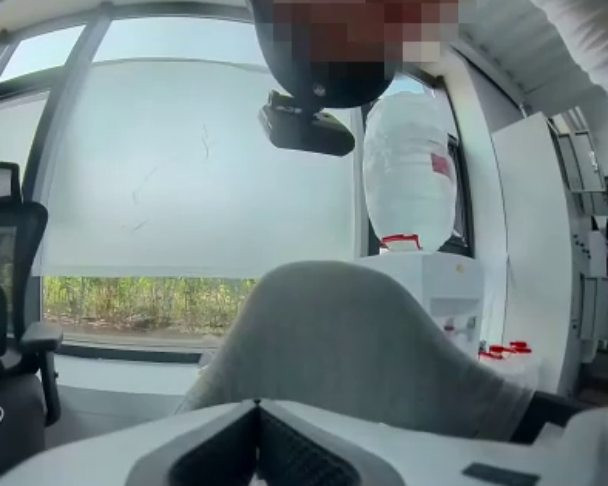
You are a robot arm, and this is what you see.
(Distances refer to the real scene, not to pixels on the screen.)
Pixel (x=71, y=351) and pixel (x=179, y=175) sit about 0.947 metres from each other.
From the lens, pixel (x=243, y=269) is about 1.025 metres away.
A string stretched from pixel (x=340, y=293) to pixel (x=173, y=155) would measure 1.044 metres.
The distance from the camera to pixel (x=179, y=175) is 0.978 metres.
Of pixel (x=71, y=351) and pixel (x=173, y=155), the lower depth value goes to pixel (x=71, y=351).
